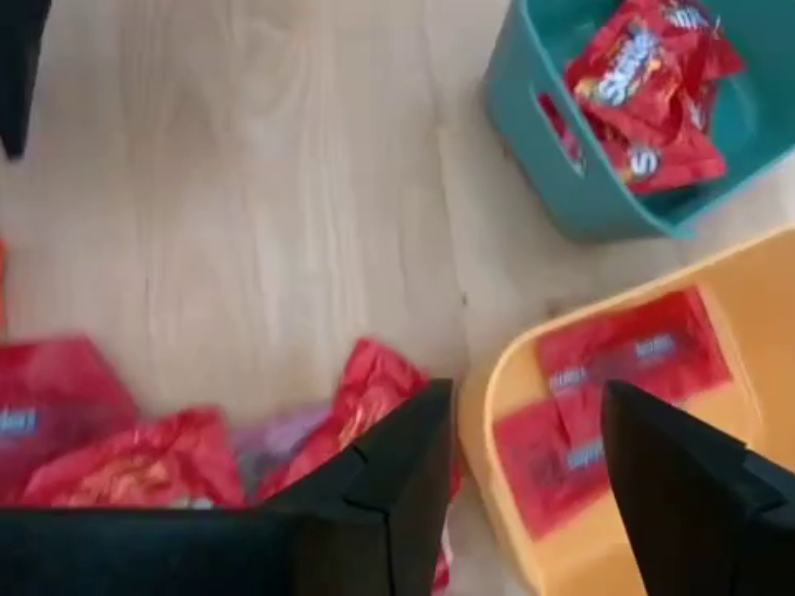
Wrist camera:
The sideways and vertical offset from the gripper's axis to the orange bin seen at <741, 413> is 15 centimetres to the right and 12 centimetres down.
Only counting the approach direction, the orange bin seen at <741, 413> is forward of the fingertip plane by 18 centimetres.
